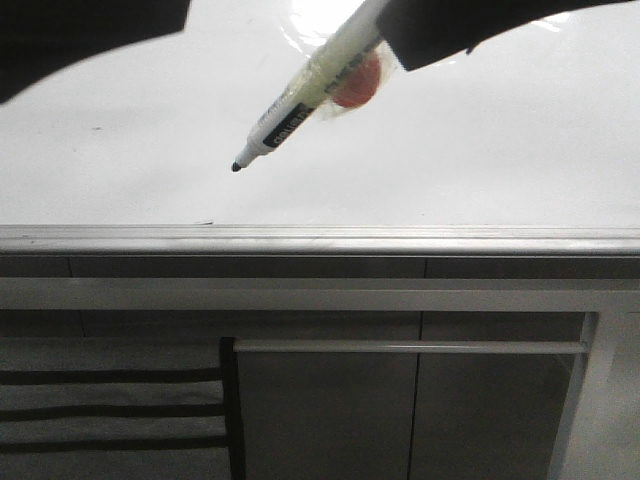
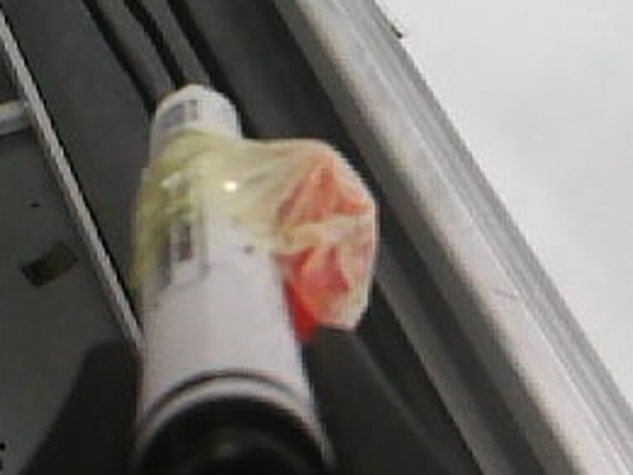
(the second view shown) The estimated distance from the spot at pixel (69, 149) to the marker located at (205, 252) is 647mm.
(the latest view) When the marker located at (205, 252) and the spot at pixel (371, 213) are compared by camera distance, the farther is the spot at pixel (371, 213).
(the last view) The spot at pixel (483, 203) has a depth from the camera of 310mm.
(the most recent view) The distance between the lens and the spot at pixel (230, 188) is 124mm.
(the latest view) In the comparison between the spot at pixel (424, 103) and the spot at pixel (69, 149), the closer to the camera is the spot at pixel (424, 103).
